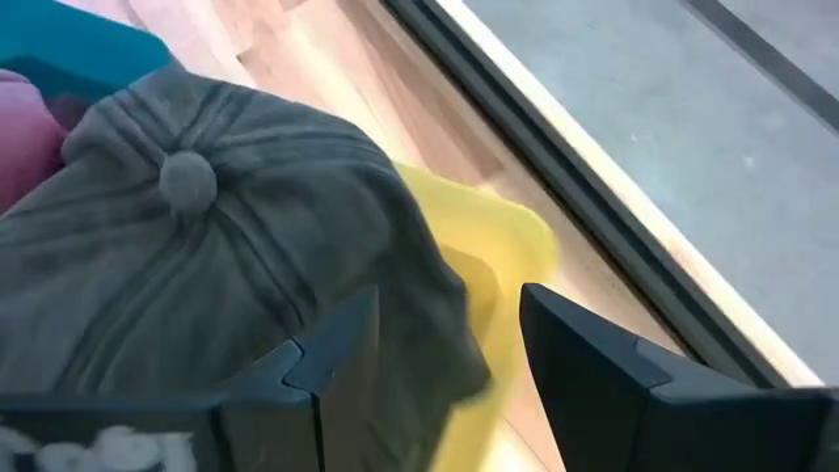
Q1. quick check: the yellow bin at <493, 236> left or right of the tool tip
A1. right

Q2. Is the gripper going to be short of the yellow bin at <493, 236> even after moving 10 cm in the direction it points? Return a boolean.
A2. false

